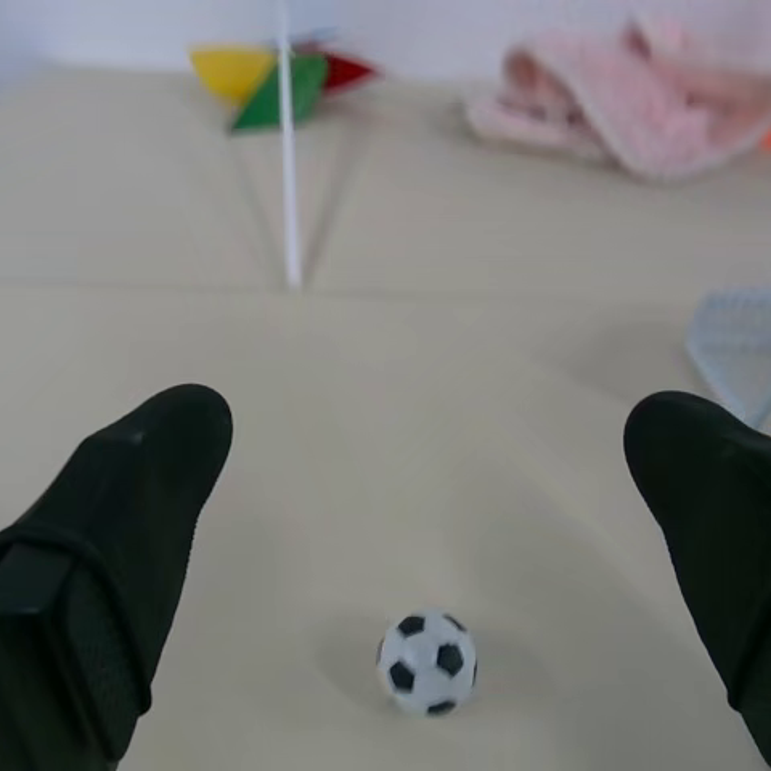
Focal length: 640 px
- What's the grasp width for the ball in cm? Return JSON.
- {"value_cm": 2.4}
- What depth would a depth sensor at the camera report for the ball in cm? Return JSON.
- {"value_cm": 15.0}
